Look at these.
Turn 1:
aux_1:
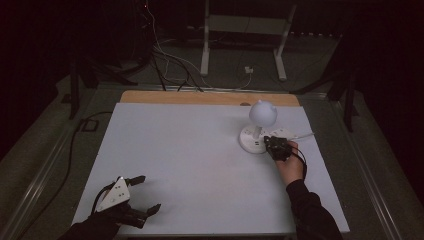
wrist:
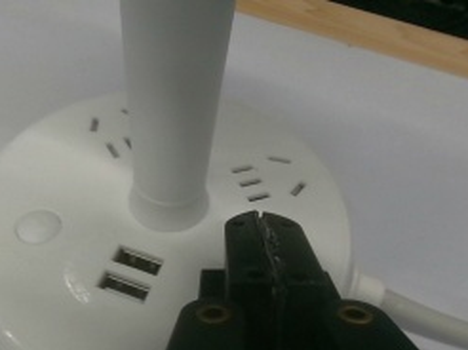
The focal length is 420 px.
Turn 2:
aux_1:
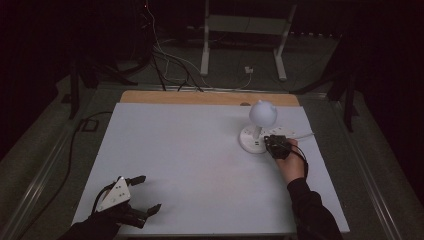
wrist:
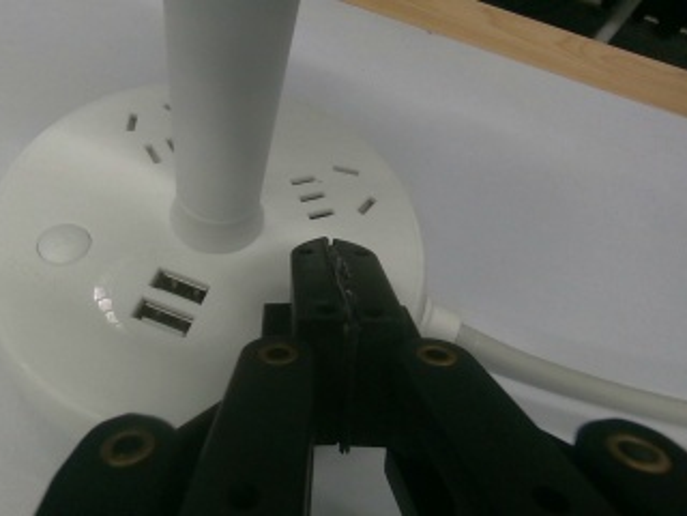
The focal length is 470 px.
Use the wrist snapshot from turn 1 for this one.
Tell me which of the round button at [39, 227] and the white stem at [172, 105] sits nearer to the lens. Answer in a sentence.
The white stem is closer to the camera.
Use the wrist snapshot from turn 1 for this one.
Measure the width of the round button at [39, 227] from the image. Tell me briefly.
Something like 1.3 centimetres.
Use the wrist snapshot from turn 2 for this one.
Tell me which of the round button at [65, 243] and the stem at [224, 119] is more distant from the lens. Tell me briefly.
Probably the round button.
